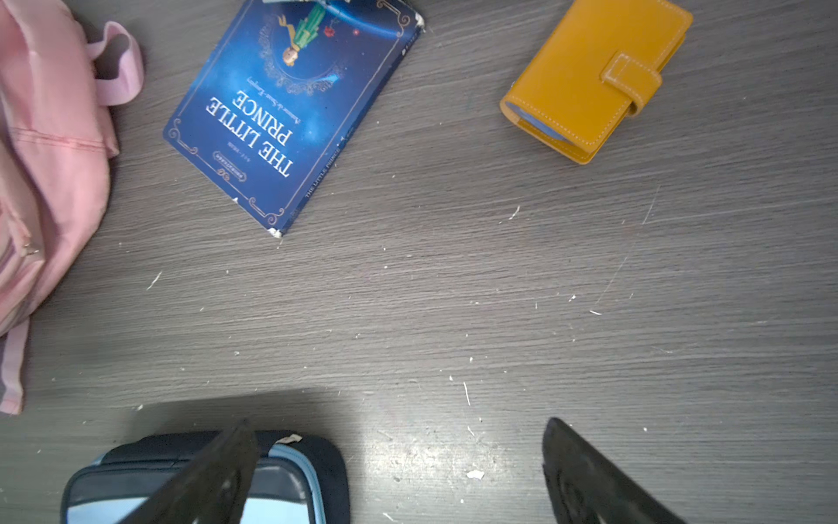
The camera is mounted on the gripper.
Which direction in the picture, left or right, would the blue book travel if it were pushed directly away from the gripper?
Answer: left
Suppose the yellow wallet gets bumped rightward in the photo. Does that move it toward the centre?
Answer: no
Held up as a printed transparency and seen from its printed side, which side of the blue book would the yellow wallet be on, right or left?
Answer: right
